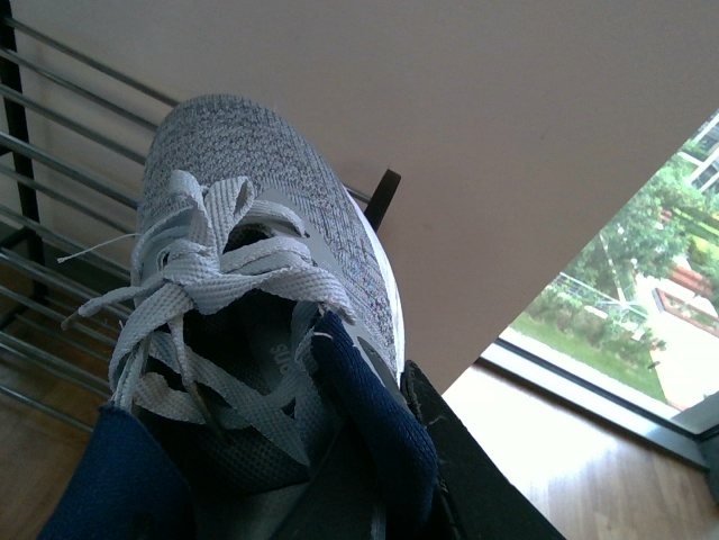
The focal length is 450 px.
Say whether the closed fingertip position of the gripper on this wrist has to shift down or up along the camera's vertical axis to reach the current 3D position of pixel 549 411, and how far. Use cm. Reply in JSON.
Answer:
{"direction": "down", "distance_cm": 44.8}

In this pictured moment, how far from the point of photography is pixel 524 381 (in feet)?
5.233

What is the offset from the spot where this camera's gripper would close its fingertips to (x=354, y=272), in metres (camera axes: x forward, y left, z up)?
(0.024, 0.009, 0.023)

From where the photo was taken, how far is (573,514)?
129.7cm

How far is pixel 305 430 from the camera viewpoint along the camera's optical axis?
0.091 meters

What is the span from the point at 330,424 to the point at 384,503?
25 millimetres

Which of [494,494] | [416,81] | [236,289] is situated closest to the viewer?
[494,494]

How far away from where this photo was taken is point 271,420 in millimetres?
99

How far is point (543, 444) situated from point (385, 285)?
1.517 metres

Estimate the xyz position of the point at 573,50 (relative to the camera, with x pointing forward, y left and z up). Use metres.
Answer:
(0.377, -0.182, 0.192)

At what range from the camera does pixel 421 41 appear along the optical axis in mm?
400

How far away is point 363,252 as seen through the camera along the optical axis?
13.7cm

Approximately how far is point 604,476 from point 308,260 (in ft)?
5.533

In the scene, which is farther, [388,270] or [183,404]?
[388,270]

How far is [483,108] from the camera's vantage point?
421mm

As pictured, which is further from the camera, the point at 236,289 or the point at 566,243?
the point at 566,243

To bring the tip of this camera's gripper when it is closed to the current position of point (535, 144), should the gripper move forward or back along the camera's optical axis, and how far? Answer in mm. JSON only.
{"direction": "forward", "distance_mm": 330}

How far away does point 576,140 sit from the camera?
42.2 centimetres

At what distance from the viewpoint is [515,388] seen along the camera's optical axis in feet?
5.111

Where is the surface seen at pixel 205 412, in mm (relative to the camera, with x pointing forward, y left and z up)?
(99, 34, -30)

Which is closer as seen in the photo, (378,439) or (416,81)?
(378,439)

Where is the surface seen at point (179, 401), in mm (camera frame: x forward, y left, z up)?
(99, 40, -28)

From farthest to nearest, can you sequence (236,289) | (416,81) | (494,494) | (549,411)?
(549,411) > (416,81) > (236,289) > (494,494)

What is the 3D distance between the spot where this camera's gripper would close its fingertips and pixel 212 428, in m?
0.043

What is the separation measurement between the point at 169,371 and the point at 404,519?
0.203 ft

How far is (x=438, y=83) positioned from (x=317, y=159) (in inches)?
12.04

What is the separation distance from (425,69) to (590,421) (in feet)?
5.130
